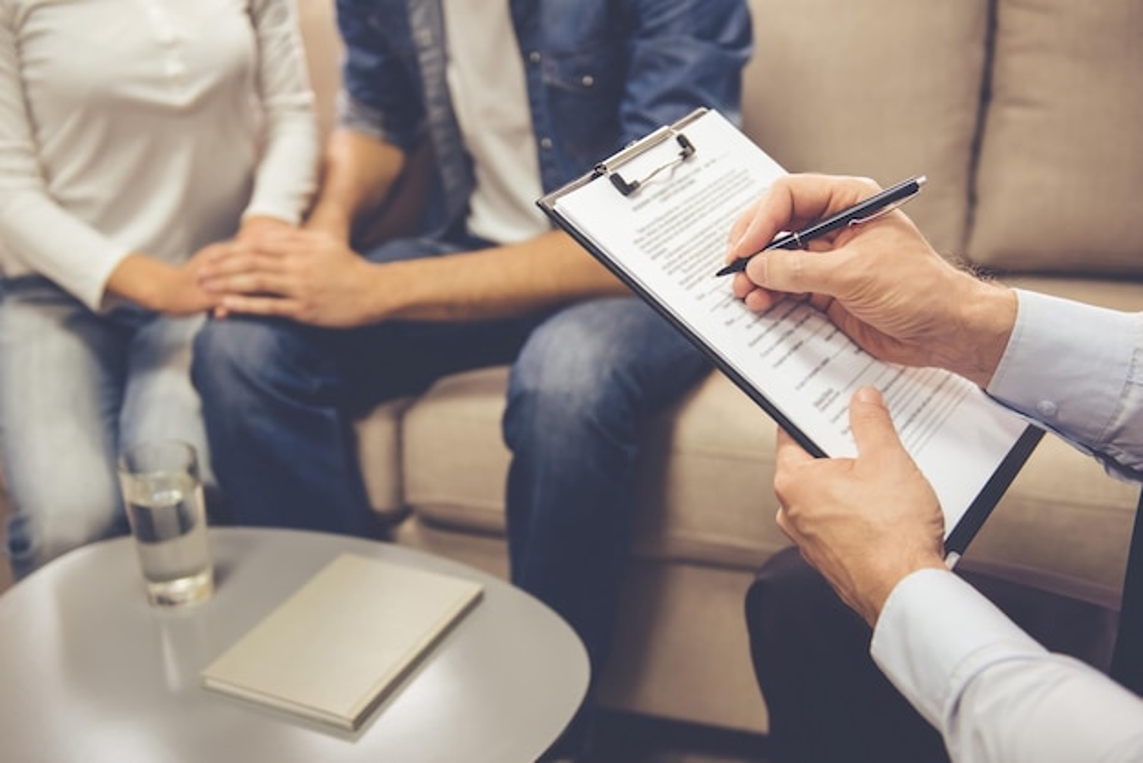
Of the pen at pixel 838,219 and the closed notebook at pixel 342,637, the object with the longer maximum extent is the closed notebook.
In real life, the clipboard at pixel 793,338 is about 29.8 cm long.
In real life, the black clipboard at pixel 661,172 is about 30.5 cm long.
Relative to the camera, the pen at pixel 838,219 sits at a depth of 96.1 cm.
